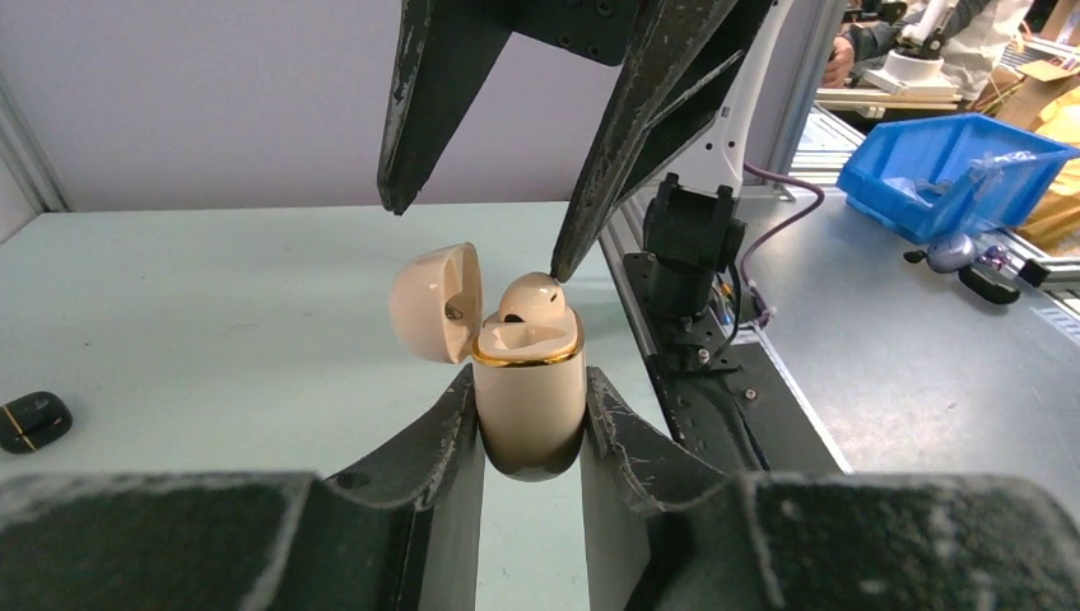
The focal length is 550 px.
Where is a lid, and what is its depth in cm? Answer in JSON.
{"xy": [437, 293], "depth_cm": 10.3}
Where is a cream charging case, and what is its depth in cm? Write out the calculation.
Pixel: (522, 344)
Opposite edges: (433, 252), (579, 444)
Apparent span = sqrt((579 - 433)**2 + (444 - 252)**2) = 241 px
Actual span ~ 4.9 cm
Distance = focal length * actual span / apparent span = 550 * 4.9 / 241 = 11.2 cm
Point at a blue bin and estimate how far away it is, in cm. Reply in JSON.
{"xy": [980, 183], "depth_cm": 66.3}
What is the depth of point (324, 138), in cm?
73.1
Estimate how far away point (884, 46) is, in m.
1.209
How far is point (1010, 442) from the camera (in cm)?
46.2
